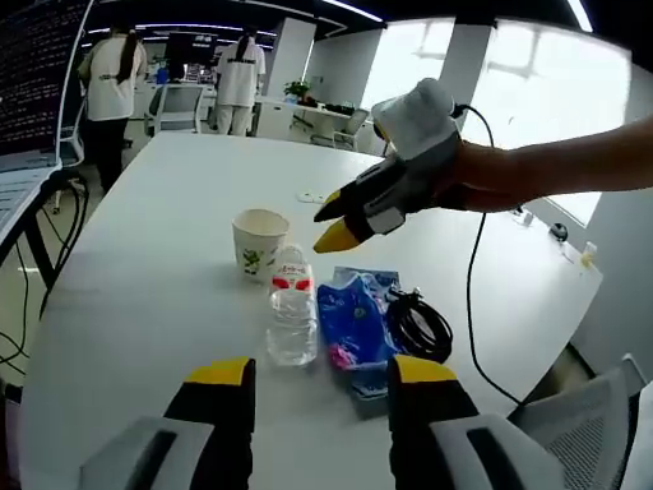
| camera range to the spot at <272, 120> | 3.03m. |
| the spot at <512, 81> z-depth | 1.94m. |
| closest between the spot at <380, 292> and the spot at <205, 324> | The spot at <205, 324>. |
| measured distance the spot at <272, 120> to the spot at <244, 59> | 0.96m. |
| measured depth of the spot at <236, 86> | 2.26m. |
